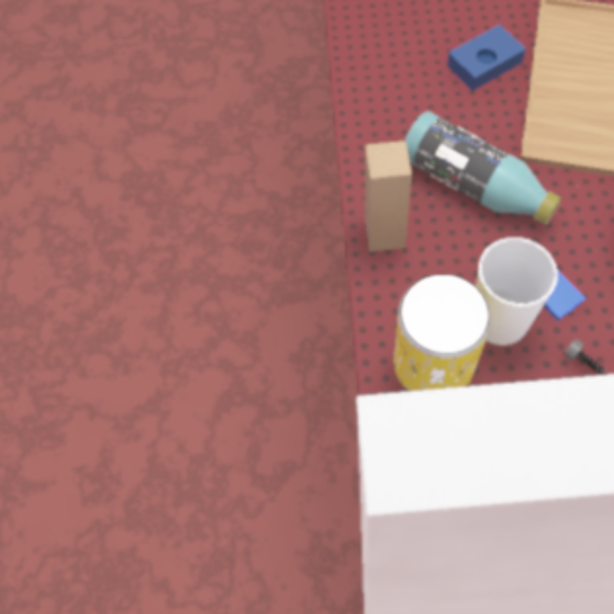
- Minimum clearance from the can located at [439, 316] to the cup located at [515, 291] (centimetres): 1.1
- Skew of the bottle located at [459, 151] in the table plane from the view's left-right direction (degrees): 38
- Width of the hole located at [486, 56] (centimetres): 2.4
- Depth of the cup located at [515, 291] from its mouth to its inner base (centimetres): 8.9
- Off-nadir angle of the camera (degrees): 26
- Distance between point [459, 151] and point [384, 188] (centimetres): 12.5
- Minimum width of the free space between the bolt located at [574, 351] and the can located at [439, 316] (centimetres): 8.3
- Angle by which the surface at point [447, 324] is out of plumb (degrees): 90
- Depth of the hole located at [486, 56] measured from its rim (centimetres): 1.0
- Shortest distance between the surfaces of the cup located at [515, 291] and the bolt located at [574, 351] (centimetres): 3.9
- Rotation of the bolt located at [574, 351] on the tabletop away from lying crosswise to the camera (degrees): 45
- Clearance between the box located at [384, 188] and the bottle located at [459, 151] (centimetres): 5.1
